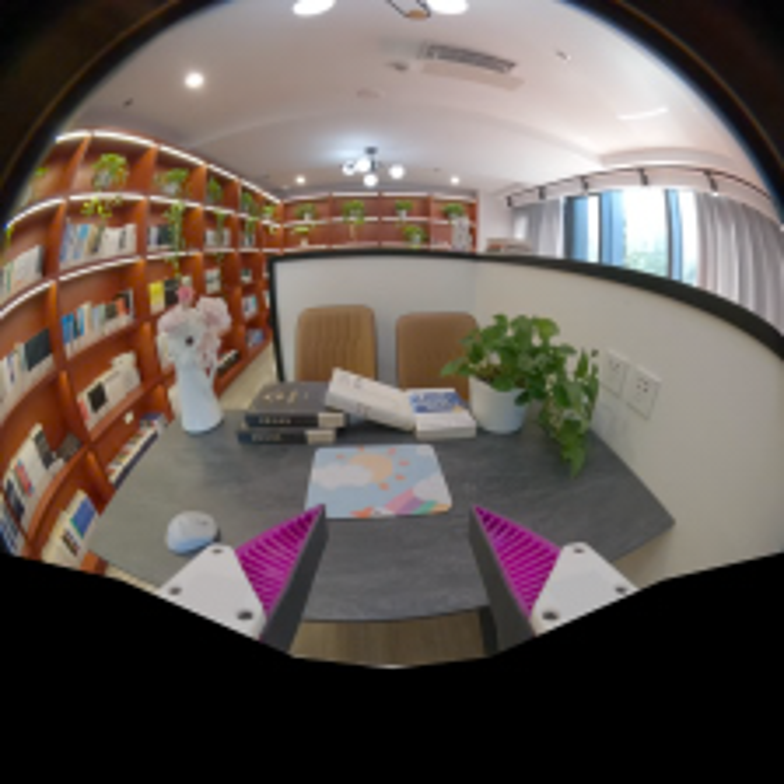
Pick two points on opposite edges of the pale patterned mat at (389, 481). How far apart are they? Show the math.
Actual size ≈ 26.1 cm
Opposite edges: (309, 481), (446, 481)
Size in pixels = 446 − 309 = 137 px
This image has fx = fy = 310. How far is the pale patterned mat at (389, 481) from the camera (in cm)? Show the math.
Distance = focal length × actual size ÷ size in pixels = 310 × 26.1 ÷ 137 = 59.1 cm
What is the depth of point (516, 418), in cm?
68.9
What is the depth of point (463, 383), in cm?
139.4
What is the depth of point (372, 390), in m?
0.757
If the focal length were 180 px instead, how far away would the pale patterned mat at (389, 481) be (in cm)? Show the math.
Distance = focal length × actual size ÷ size in pixels = 180 × 26.1 ÷ 137 = 34.3 cm
